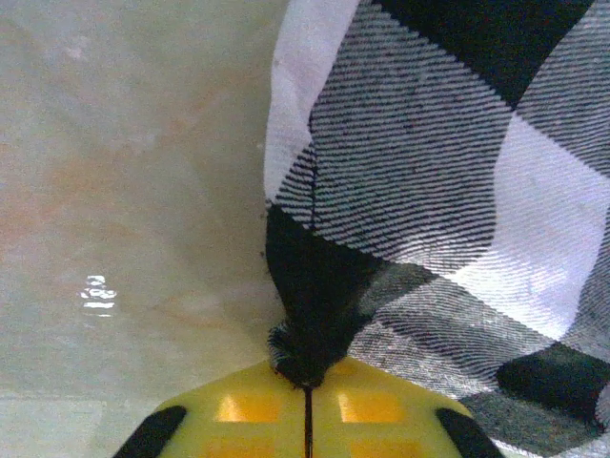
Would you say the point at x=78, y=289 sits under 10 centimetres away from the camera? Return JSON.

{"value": true}

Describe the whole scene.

A yellow two-fingered gripper at the bottom of the view holds a bunched edge of a black, white and grey checked cloth. The cloth covers most of the right side, while the left side shows a glossy, pale surface with faint brownish marbling. A small bright reflection shines on that surface.

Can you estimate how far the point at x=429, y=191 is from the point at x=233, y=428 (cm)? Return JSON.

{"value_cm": 5.5}

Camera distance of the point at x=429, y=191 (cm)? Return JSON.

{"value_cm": 7.4}

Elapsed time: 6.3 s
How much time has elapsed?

6.3 seconds

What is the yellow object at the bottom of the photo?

It is a two-fingered gripper.

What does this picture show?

A yellow gripper is pinching the edge of a black and white checked cloth over a pale, shiny surface.

